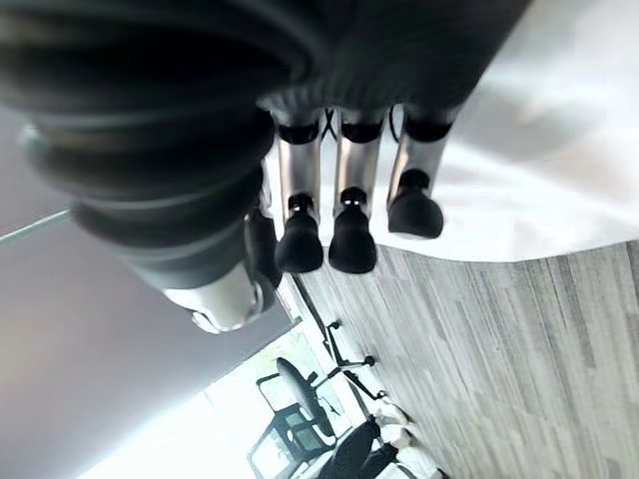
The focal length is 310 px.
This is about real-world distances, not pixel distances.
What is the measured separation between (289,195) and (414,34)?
79mm

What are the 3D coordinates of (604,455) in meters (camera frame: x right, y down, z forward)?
(0.843, 0.565, 0.867)

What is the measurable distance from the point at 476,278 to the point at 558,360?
0.939 ft

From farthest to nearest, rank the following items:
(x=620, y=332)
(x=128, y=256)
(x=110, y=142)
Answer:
(x=620, y=332) → (x=128, y=256) → (x=110, y=142)

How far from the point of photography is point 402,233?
0.127m

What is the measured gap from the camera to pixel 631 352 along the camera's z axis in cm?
67.8

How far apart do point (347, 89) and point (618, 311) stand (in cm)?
86.2

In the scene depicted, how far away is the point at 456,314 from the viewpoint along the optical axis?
1022mm

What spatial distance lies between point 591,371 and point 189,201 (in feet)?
3.490

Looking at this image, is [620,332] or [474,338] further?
[474,338]

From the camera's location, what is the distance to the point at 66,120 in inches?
2.03

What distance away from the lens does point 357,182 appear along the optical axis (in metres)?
0.139

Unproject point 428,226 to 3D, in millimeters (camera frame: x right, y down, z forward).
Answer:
(48, -11, 121)

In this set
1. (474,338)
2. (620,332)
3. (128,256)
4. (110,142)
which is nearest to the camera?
(110,142)

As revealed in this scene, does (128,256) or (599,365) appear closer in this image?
(128,256)

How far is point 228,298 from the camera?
0.119 m

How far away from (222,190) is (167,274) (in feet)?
0.110

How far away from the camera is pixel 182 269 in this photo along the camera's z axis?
3.50 inches

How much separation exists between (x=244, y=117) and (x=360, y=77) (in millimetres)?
33

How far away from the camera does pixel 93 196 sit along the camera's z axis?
0.062 m

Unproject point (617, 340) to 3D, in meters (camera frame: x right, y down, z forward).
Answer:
(0.687, 0.189, 0.686)

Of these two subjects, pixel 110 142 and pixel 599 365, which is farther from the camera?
pixel 599 365

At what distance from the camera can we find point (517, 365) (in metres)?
0.948
